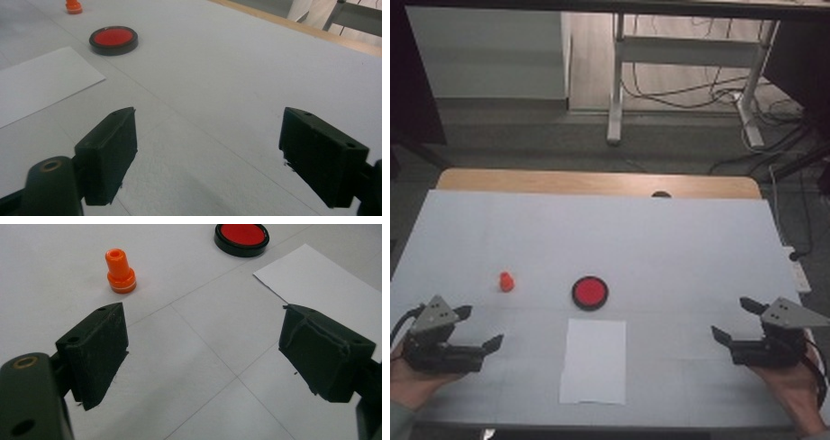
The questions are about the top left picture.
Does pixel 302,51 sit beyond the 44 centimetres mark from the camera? Nope.
